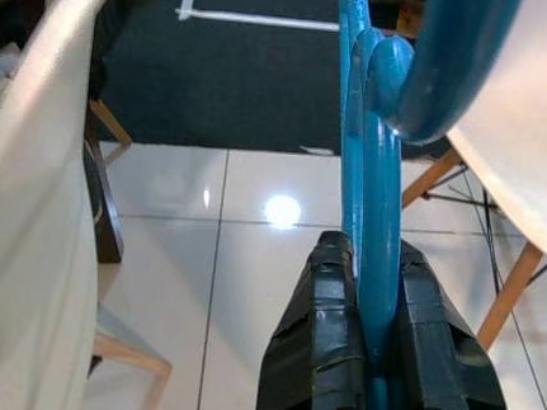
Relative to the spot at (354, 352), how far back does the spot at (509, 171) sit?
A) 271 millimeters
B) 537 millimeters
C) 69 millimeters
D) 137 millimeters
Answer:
B
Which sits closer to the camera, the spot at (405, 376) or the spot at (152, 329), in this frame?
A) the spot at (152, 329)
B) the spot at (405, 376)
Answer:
B
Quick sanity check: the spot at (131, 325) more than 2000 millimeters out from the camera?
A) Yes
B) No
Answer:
B
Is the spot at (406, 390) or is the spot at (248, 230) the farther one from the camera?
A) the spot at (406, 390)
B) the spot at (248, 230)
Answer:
B
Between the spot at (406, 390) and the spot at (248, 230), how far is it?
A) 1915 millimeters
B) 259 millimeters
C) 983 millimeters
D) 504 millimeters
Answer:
C
